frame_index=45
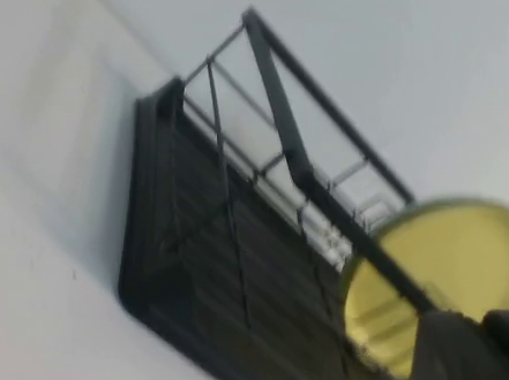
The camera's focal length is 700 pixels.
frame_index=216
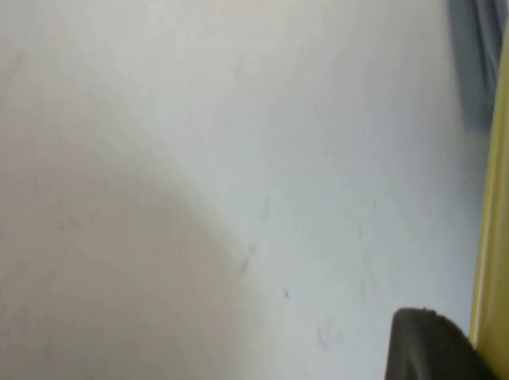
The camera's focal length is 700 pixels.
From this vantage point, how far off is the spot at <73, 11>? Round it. Depth: 24 centimeters.
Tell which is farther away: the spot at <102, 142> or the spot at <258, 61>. The farther one is the spot at <258, 61>.
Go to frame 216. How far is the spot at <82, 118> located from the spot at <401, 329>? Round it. Somewhere around 15 centimeters.
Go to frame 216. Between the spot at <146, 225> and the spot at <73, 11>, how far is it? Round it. They're about 8 centimeters apart.
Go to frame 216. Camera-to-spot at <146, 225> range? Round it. Estimated at 24 centimeters.
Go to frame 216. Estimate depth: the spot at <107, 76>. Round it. The camera is 24 centimeters from the spot at <107, 76>.
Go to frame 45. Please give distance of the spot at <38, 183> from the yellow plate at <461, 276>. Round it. roughly 37 centimeters
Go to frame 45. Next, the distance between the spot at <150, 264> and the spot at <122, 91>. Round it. It comes to 29 centimeters.
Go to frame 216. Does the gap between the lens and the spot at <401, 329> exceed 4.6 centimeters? yes
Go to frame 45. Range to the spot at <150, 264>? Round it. About 43 centimeters.
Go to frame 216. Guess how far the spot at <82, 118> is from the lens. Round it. Its depth is about 23 centimeters.
